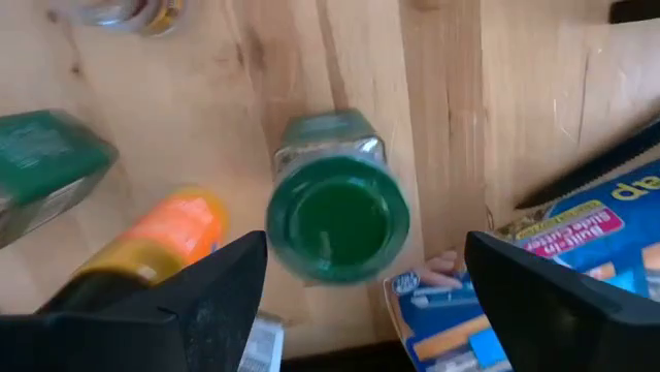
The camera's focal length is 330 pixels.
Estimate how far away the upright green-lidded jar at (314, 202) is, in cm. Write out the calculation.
Real span ≈ 4.4 cm
Endpoints: (266, 212), (398, 186)
Apparent span = √((398 − 266)² + (212 − 186)²) = 135 px
Distance = focal length × real span ÷ apparent span = 330 × 4.4 ÷ 135 = 10.8 cm
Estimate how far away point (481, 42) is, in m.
0.19
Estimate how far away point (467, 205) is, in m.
0.22
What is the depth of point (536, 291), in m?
0.07
